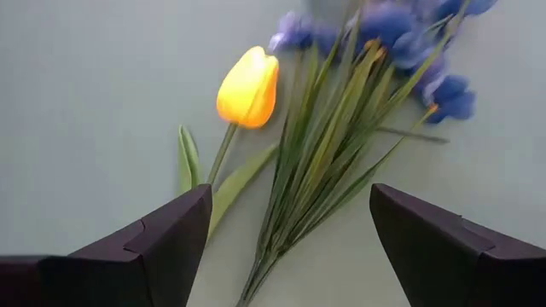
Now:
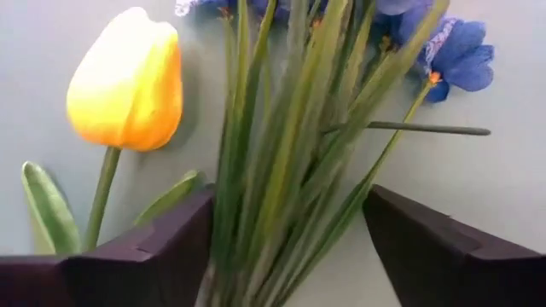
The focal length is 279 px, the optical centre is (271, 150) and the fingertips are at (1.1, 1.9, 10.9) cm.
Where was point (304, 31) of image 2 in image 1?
[348, 71]
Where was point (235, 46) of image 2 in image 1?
[301, 70]
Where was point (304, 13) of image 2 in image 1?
[350, 61]
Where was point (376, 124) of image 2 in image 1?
[390, 132]
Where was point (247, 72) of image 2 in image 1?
[311, 90]
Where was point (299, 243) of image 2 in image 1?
[328, 196]
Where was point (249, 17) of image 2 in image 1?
[317, 56]
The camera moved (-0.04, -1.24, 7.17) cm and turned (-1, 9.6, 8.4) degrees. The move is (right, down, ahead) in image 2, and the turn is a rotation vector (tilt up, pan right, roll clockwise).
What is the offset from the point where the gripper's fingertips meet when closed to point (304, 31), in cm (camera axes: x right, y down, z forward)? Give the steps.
Match in image 1: (348, 71)
Lens distortion: small
Corrected for the turn = (348, 71) rotated by (1, -9.6, -8.4) degrees = (288, 61)
Parallax in y = 61 - 31 = 30 px
Pixels from centre = 61 - 150 = -89 px
Depth = (focal length · move down - pixels from centre · move ahead) / parallax = (279 · (-1.24) - (-89) · 7.17) / 30 = (-345.96 - (-638.13)) / 30 = 292.17 / 30 = 9.7 cm
Right of the camera = (x - centre x) · depth / focal length = (304 - 271) · 9.7 / 279 = 1.1 cm
Down from the camera = (y - centre y) · depth / focal length = (31 - 150) · 9.7 / 279 = -4.1 cm
Offset = (right, down, depth) - fingertips = (1.1, -4.1, 9.7) - (1.1, 1.9, 10.9) = (0.0, -6.0, -1.2) cm
Between the fingers? no
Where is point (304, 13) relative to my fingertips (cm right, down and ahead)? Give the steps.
Match in image 1: (350, 61)
Lens distortion: small
Corrected for the turn = (350, 61) rotated by (1, -9.6, -8.4) degrees = (288, 51)
Parallax in y = 51 - 13 = 38 px
Pixels from centre = 51 - 150 = -99 px
Depth = (focal length · move down - pixels from centre · move ahead) / parallax = (279 · (-1.24) - (-99) · 7.17) / 38 = (-345.96 - (-709.83)) / 38 = 363.87 / 38 = 9.6 cm
Right of the camera = (x - centre x) · depth / focal length = (304 - 271) · 9.6 / 279 = 1.1 cm
Down from the camera = (y - centre y) · depth / focal length = (13 - 150) · 9.6 / 279 = -4.7 cm
Offset = (right, down, depth) - fingertips = (1.1, -4.7, 9.6) - (1.1, 1.9, 10.9) = (0.0, -6.6, -1.3) cm
Between the fingers? no
